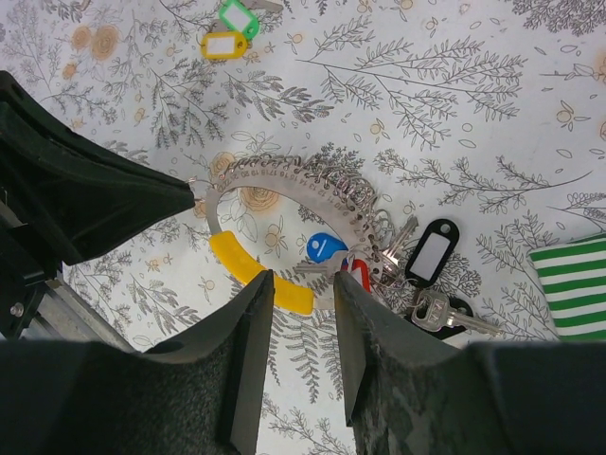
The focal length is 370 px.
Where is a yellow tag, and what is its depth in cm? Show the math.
Position in the image: (222, 45)
Endpoints: (224, 32), (224, 59)
Size in the image = 59 - 32 = 27 px
Real size: about 2.3 cm
Distance = focal length * real size / size in the image = 370 * 2.3 / 27 = 31.5 cm
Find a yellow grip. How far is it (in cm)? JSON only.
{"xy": [294, 298], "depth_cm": 23.6}
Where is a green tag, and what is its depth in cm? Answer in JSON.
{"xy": [234, 14], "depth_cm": 32.6}
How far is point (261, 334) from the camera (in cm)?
11.0
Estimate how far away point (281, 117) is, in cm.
30.1
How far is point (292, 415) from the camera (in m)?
0.269
